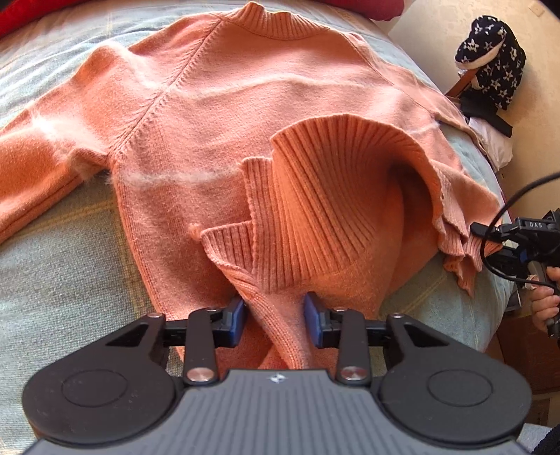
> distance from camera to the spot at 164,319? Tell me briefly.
The spot at 164,319 appears at a camera distance of 9.0 cm.
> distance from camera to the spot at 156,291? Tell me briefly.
The spot at 156,291 appears at a camera distance of 12.7 cm.
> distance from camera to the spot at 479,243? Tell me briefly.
The spot at 479,243 appears at a camera distance of 24.8 cm.
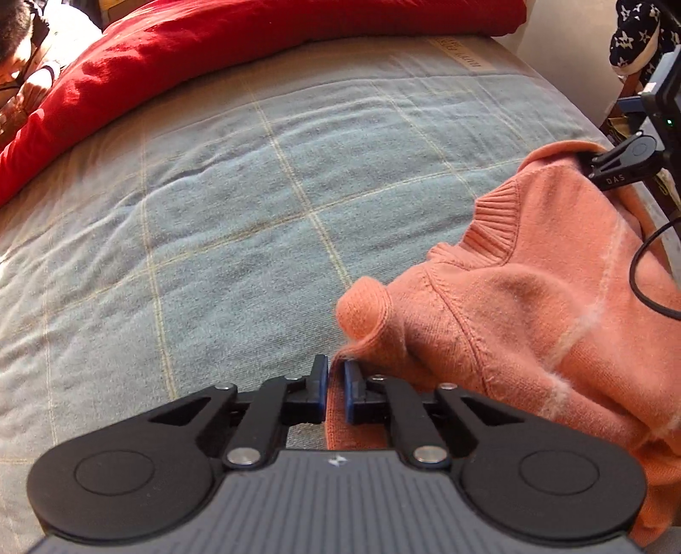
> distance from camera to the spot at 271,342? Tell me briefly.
The spot at 271,342 appears at a camera distance of 23.1 cm.
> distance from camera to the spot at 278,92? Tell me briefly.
The spot at 278,92 appears at a camera distance of 35.4 cm.
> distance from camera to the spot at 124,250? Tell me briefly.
The spot at 124,250 appears at a camera distance of 26.2 cm.
